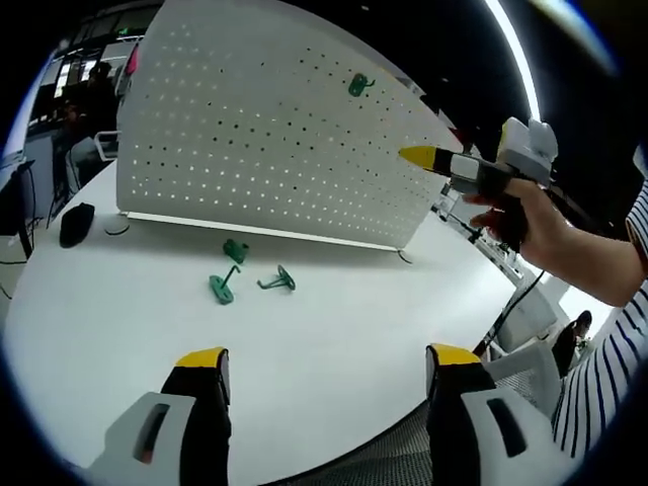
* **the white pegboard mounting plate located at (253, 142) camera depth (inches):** 11.2
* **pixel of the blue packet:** can't see any blue packet
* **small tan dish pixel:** not in this picture
